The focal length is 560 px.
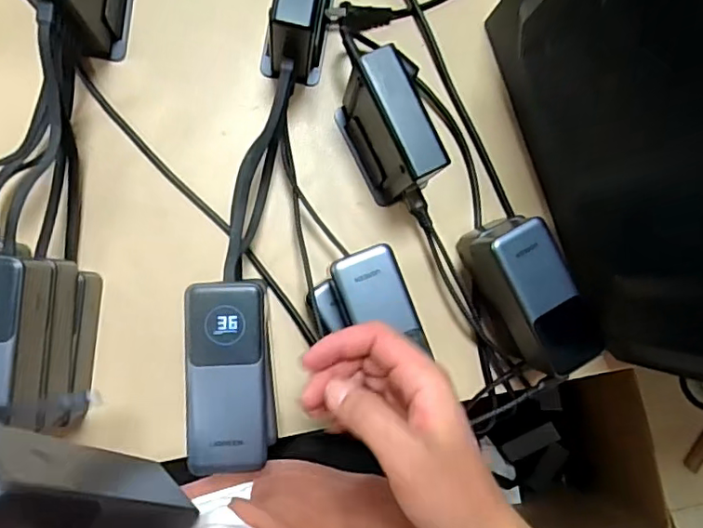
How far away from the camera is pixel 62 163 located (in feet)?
1.609

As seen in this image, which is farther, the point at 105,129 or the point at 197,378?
the point at 105,129

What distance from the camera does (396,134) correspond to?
441 millimetres

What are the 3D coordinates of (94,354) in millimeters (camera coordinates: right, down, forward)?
(-238, 84, 521)

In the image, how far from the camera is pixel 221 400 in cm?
38.8

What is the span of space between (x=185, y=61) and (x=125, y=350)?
0.282m

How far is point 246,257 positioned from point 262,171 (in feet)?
0.274

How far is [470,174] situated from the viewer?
1.843 feet

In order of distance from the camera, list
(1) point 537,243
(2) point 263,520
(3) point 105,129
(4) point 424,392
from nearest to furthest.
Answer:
(4) point 424,392 → (2) point 263,520 → (1) point 537,243 → (3) point 105,129

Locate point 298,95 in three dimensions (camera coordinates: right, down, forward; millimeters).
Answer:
(-52, -165, 550)

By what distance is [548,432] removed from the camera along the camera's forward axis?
4.076 ft

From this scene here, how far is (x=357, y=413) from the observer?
27.9 centimetres

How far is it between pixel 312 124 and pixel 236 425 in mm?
303

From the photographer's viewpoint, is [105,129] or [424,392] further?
[105,129]

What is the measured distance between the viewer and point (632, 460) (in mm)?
1040

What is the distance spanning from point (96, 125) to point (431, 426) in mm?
421

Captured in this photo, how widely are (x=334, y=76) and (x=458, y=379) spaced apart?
0.325 metres

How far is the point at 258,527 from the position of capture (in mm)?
371

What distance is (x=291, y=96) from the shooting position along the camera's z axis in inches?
21.41

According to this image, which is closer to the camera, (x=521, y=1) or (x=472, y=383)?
(x=521, y=1)

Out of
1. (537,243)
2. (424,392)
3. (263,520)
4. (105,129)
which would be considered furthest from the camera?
(105,129)

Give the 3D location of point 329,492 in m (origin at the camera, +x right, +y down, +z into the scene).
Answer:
(-0.016, 0.167, 0.411)

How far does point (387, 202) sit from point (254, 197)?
0.131 metres
